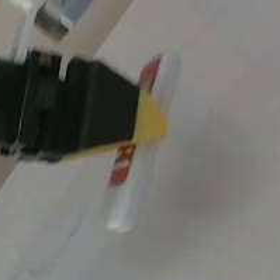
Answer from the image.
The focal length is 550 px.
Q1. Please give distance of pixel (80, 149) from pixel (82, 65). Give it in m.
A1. 0.053m

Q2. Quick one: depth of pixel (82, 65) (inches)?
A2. 13.9in

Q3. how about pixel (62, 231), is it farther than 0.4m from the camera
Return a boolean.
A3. true

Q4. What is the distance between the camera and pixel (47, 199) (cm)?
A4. 64.5cm

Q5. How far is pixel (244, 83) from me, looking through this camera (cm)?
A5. 51.4cm

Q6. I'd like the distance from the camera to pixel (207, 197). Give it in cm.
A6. 46.2cm

